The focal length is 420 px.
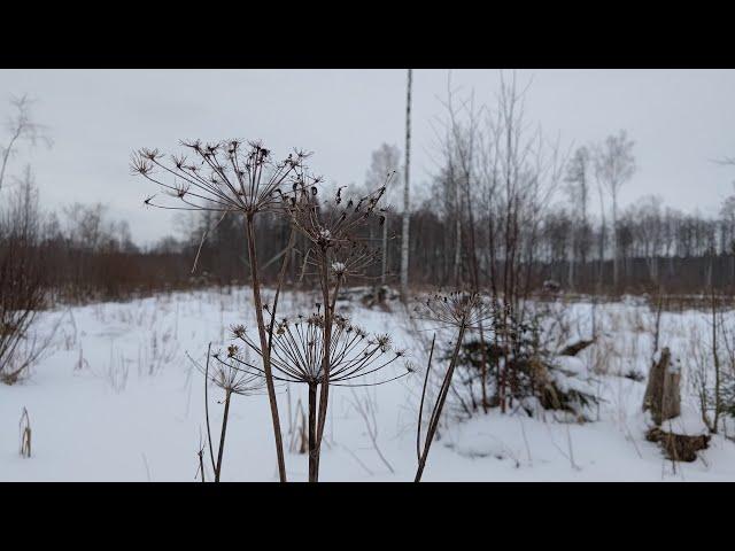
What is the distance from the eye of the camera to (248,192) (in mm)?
776

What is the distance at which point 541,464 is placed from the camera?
11.3 feet

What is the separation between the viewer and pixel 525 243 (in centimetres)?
443

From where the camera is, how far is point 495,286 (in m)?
4.20

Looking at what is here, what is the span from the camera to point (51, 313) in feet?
32.4

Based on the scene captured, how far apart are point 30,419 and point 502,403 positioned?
4.40 meters

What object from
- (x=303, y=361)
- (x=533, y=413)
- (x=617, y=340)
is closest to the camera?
(x=303, y=361)

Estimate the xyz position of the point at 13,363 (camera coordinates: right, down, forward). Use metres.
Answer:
(-4.37, 1.08, 5.16)

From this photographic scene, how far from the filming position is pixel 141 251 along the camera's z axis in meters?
22.4

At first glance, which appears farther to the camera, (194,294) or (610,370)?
(194,294)

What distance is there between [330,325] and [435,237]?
26.9 m

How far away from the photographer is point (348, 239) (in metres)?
0.78

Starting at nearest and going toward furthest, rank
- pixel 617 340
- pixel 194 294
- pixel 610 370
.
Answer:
pixel 610 370, pixel 617 340, pixel 194 294

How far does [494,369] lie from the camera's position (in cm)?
438

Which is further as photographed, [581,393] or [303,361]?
[581,393]

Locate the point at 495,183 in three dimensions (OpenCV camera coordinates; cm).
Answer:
(133, -96, 434)

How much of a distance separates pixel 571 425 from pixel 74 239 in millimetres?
19553

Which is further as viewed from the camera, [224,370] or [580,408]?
[580,408]

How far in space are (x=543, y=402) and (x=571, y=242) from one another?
128ft

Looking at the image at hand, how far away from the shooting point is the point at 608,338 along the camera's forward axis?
8031 mm

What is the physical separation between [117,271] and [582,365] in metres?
15.0

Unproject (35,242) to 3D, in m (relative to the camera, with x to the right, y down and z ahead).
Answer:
(-4.89, -0.48, 6.14)

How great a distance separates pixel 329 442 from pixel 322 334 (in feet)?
10.5
